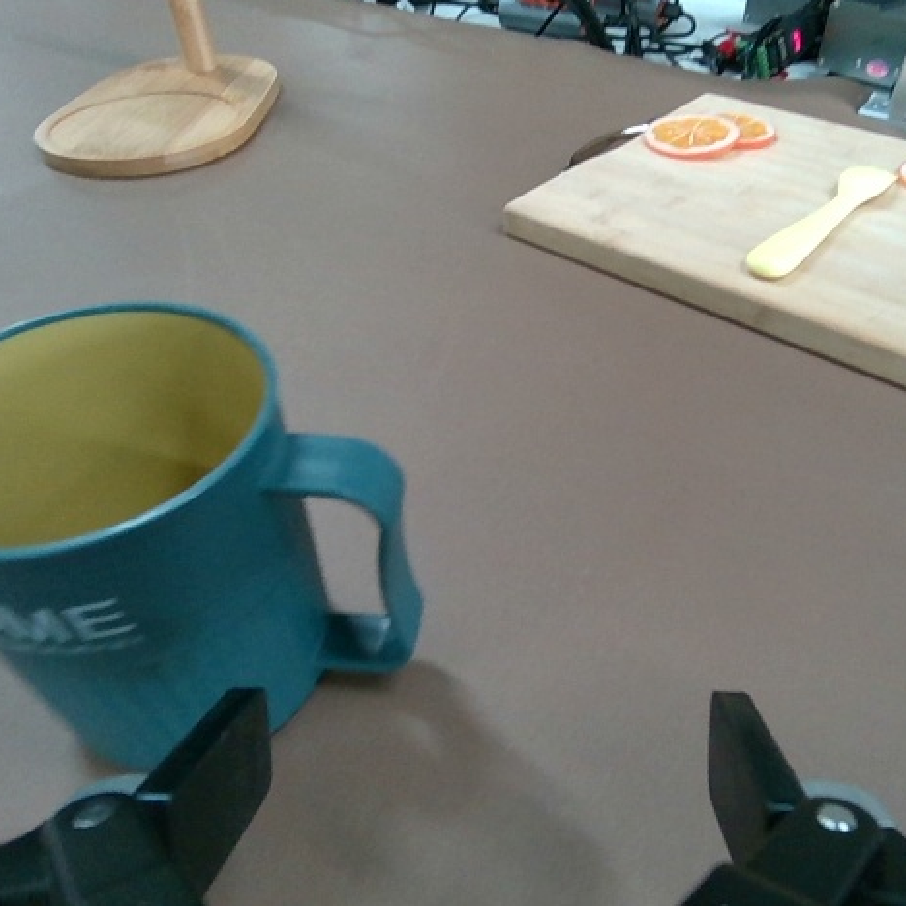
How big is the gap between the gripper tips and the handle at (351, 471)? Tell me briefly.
0.065 meters, roughly.
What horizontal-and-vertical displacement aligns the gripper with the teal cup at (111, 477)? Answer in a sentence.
Correction is 0.111 meters to the left and 0.050 meters up.
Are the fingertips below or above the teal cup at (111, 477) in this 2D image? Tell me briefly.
In the 2D image, the fingertips are below the teal cup at (111, 477).
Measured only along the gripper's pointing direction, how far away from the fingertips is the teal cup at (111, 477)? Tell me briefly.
0.053 meters.
